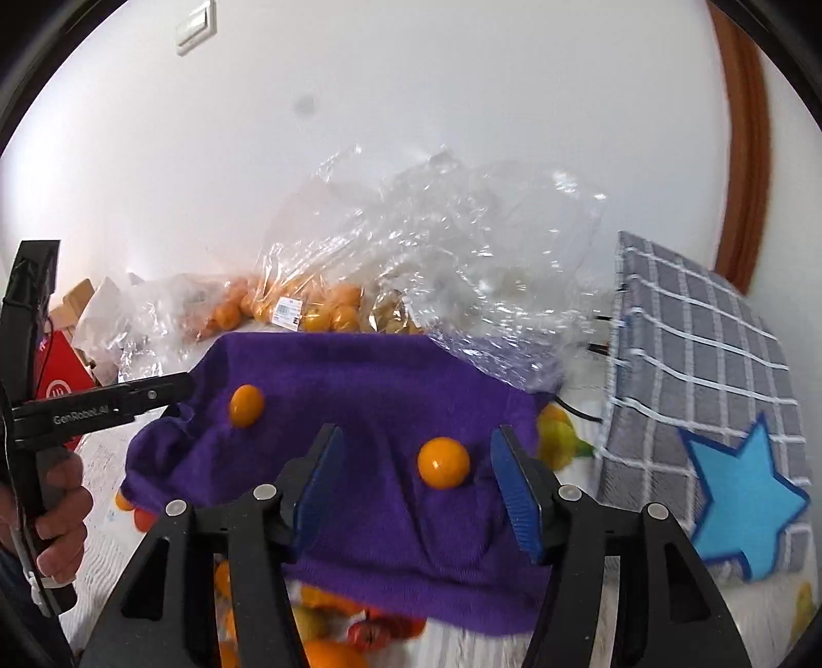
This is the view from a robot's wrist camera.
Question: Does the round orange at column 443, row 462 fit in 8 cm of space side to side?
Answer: Yep

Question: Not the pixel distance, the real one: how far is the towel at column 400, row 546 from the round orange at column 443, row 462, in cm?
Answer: 6.1 cm

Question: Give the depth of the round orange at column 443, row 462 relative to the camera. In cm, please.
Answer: 18.9 cm

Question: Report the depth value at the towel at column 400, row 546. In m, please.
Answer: 0.169 m

